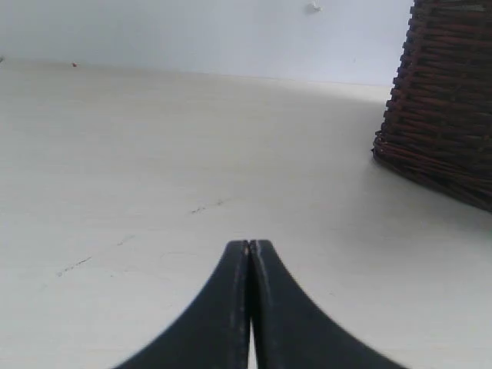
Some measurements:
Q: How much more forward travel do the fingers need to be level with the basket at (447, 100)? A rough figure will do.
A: around 0.32 m
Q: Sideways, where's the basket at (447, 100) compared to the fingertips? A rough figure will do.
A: 0.22 m right
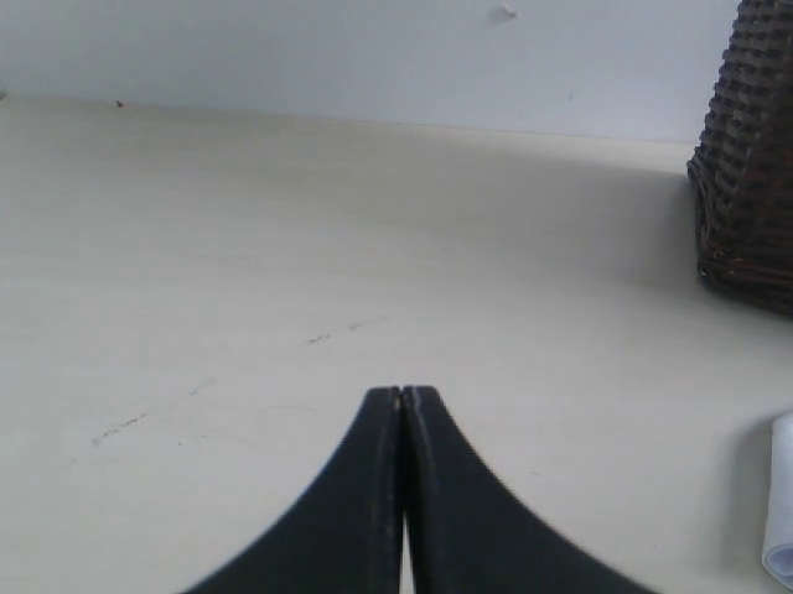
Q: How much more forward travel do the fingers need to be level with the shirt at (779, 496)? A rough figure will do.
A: around 0.14 m
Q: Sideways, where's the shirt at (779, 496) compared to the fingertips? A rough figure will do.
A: 0.19 m right
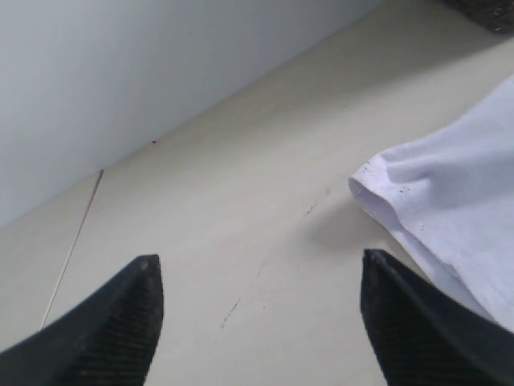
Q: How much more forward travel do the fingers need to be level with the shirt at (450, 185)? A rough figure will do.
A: around 0.19 m
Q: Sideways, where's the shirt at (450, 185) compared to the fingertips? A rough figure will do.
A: 0.15 m right
